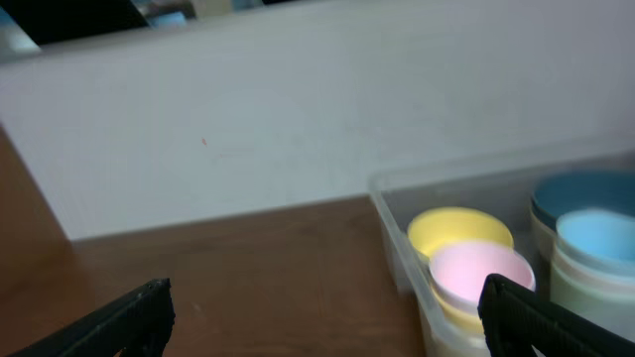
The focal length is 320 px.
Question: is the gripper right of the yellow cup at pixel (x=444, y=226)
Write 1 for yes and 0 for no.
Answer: 0

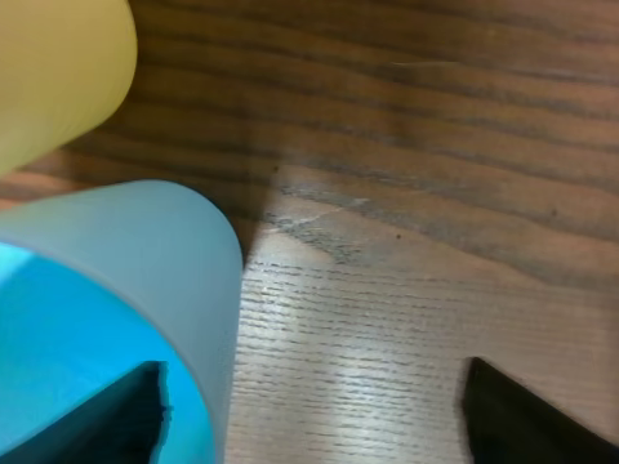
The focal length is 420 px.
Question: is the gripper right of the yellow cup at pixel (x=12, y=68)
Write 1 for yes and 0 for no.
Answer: 1

